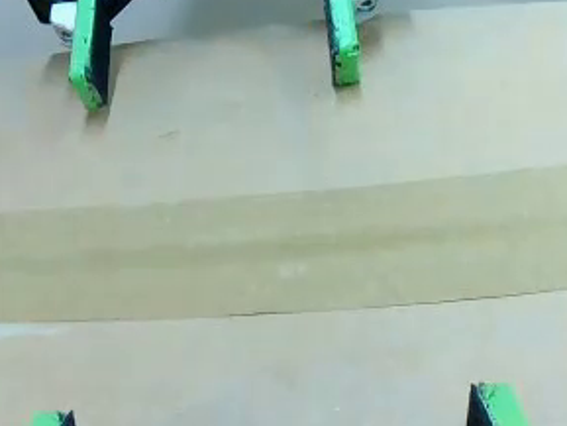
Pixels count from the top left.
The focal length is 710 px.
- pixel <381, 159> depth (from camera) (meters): 0.222
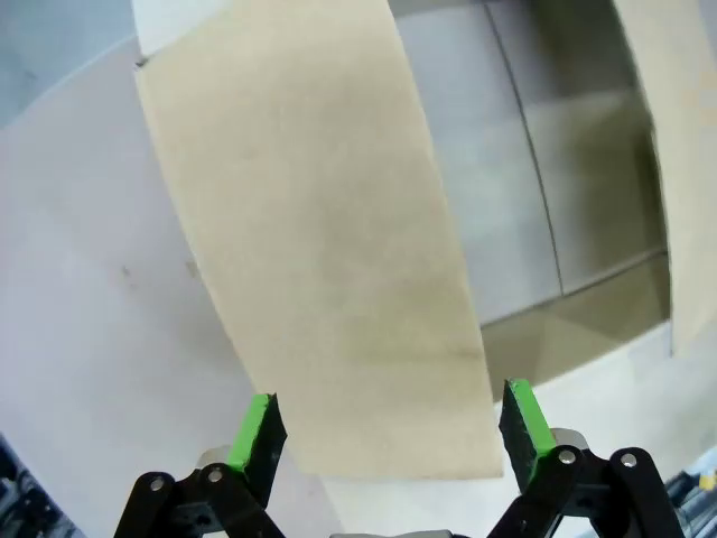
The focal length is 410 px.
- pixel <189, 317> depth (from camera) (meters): 0.306
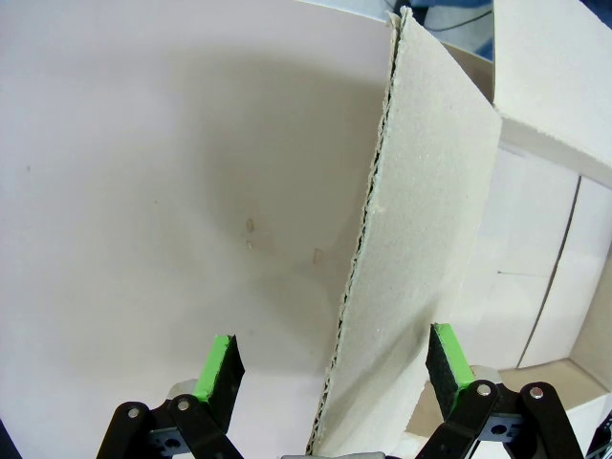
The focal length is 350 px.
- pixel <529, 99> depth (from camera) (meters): 0.162
